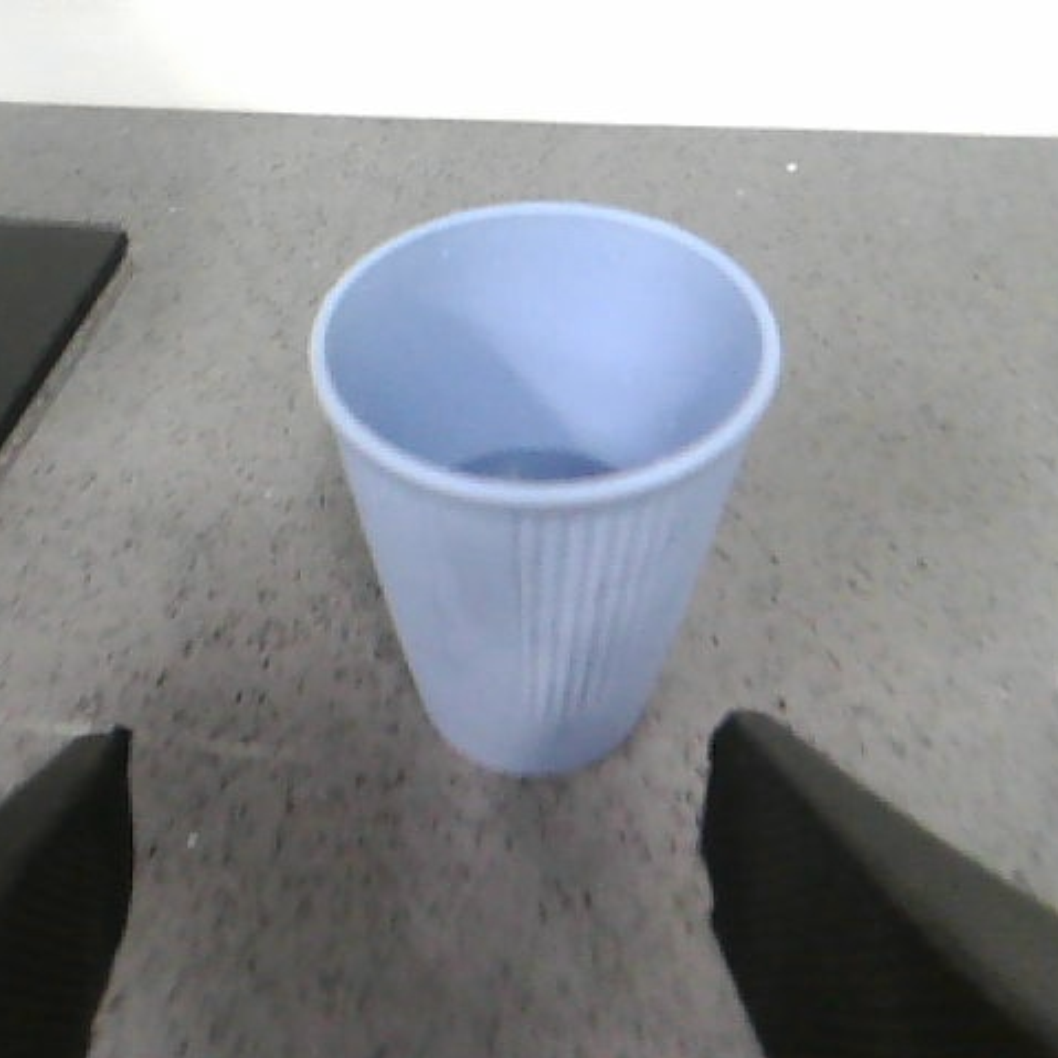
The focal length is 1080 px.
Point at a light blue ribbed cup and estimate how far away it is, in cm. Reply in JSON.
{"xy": [548, 489], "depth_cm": 16.7}
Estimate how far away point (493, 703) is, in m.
0.224
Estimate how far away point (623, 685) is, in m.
0.223
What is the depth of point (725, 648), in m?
0.273
